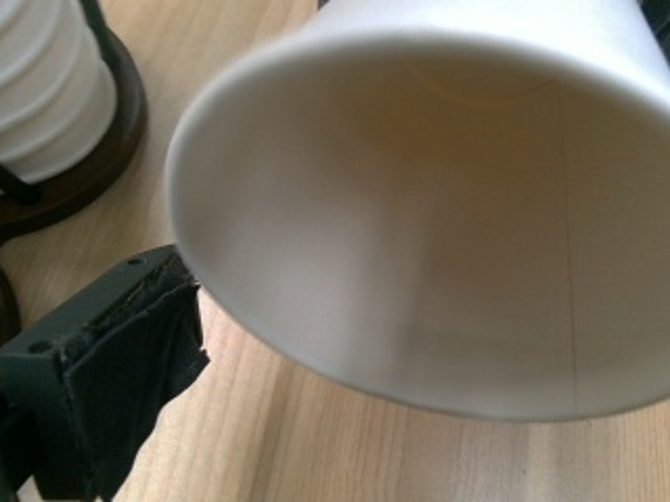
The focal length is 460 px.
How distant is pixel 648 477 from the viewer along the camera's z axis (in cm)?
16.5

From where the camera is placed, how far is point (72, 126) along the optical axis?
0.166 m

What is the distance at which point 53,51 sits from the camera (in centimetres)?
14.6

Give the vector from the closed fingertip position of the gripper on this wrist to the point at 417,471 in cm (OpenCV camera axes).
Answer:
(1.0, 7.2, 4.8)

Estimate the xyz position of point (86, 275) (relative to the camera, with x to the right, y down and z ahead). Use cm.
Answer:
(-9.0, 0.9, 17.5)

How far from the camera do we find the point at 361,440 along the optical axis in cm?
16.2

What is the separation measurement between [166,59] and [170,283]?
0.166 m

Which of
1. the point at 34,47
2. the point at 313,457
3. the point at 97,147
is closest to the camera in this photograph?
the point at 34,47

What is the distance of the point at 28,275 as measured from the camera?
0.173 m

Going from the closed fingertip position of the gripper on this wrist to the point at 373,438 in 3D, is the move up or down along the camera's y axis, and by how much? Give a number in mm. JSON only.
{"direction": "down", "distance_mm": 60}

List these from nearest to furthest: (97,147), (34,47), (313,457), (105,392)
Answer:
(105,392) < (34,47) < (313,457) < (97,147)

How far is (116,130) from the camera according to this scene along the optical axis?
0.603 ft

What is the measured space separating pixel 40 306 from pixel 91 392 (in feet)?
0.417

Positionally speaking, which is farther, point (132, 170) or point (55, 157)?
point (132, 170)

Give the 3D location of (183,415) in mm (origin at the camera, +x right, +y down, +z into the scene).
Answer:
(-51, 56, 161)

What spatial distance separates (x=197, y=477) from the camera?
155 mm

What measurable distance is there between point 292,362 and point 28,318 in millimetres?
92

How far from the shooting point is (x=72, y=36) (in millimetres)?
153

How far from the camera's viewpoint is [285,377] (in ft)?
0.550

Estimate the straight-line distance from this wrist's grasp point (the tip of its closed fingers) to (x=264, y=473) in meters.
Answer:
0.092

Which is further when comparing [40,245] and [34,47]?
[40,245]

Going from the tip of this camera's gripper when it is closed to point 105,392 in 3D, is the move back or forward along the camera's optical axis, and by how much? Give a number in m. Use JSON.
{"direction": "back", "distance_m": 0.046}

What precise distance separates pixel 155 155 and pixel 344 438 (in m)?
0.134

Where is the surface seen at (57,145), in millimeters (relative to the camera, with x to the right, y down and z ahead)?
(-95, -36, 165)

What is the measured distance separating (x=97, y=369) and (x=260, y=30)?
198 mm

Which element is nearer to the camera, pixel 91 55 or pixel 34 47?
pixel 34 47
